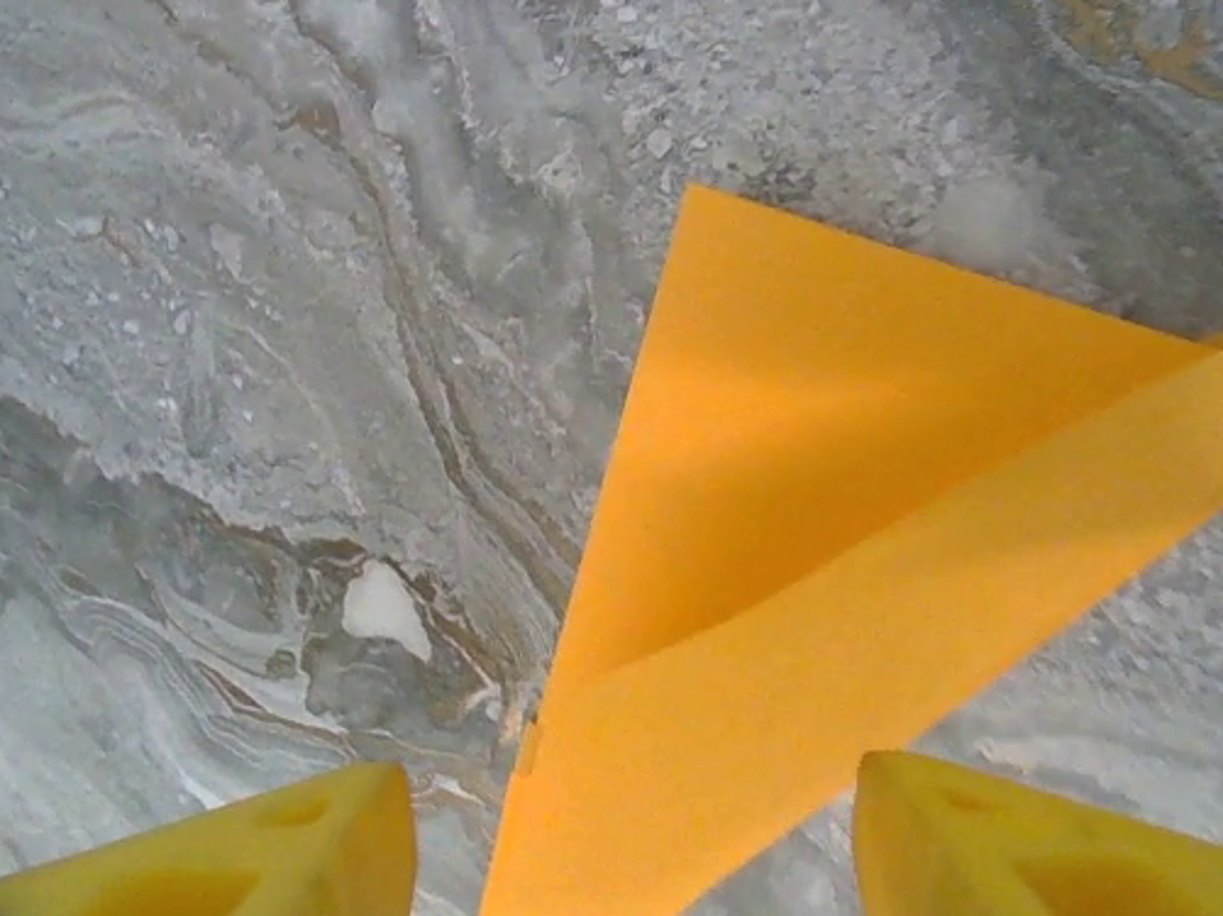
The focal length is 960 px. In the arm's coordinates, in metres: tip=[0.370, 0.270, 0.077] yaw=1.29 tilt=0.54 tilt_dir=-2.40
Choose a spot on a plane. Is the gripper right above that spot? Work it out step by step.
Plane: at (865, 516)
Going straight down, the gripper lands at: (784, 644)
Offset right in the picture: about 0.009 m
Offset up in the picture: about 0.018 m
Picture right, in the arm's axes = (cos(yaw), sin(yaw)) = (cos(1.29), sin(1.29)) = (0.277, 0.961)
Picture up, in the arm's axes = (-sin(yaw), cos(yaw)) = (-0.961, 0.277)
Move = offset right * picture right + offset up * picture up = 0.009 * (0.277, 0.961) + 0.018 * (-0.961, 0.277) = (-0.015, 0.014) m
Goal = tip + move = (0.370, 0.270) + (-0.015, 0.014) = (0.355, 0.284) m
Length of the move = sqrt((-0.015)^2 + 0.014^2) = 0.021 m
Lined up (within 0.02 m)? 0.021 >= 0.02, so no
